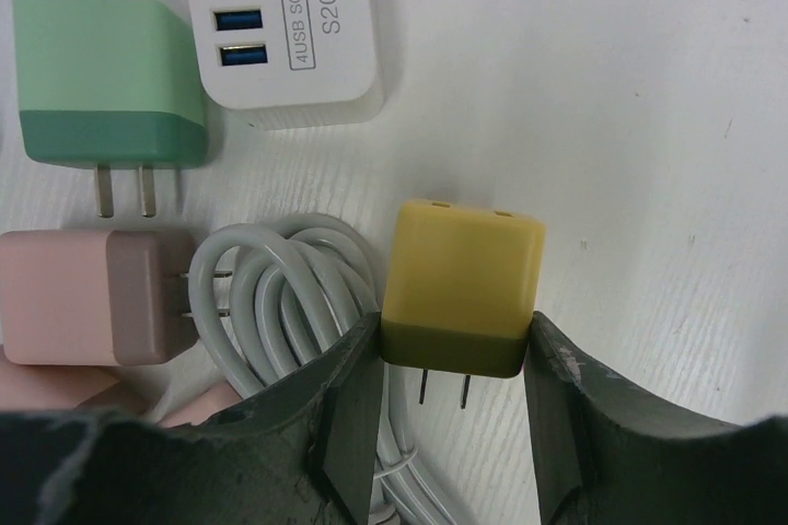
Would you say the teal plug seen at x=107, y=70 is left or right of the gripper?

Left.

Along the gripper's pointing direction, would the teal plug lie beyond a 6 centimetres advance?

Nope.

